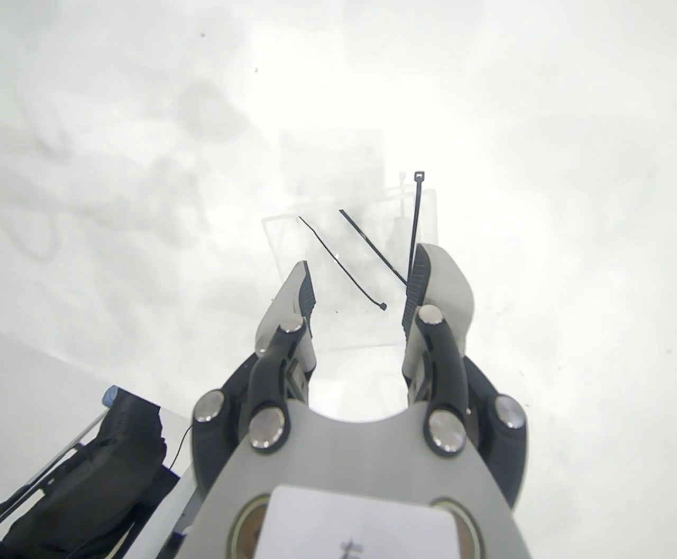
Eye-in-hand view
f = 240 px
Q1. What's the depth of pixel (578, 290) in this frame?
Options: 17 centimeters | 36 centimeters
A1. 17 centimeters

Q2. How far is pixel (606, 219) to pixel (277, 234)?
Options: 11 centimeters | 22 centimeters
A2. 22 centimeters

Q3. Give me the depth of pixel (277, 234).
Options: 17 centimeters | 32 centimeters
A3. 17 centimeters

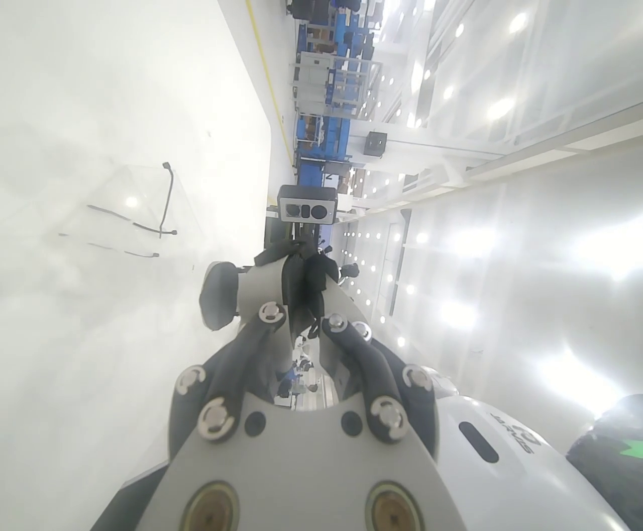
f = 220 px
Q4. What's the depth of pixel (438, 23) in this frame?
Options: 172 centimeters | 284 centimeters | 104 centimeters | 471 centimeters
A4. 471 centimeters

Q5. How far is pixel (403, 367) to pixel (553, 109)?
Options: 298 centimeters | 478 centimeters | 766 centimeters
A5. 478 centimeters

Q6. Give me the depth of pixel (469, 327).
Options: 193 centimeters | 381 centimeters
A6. 381 centimeters

